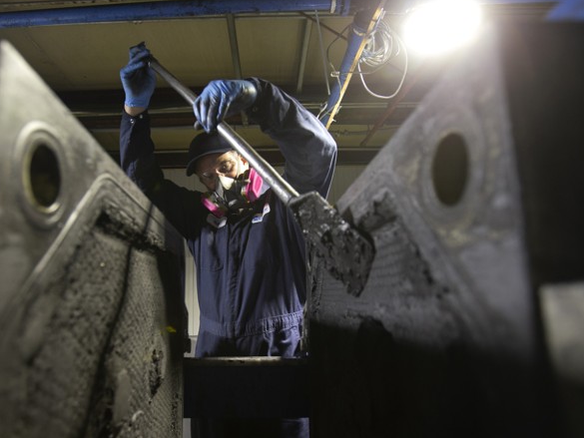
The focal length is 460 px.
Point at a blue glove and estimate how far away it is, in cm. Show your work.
Position in the image: (223, 102)
Edge pixels: (196, 116), (254, 85)
Size in pixels = √((254 - 196)² + (116 - 85)²) = 66 px
Physical size ≈ 14.4 cm
Depth = focal length × physical size / size in pixels = 460 × 14.4 / 66 = 100.4 cm
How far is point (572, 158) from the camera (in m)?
0.44
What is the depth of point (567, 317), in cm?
41.6
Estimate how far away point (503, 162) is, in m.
0.43
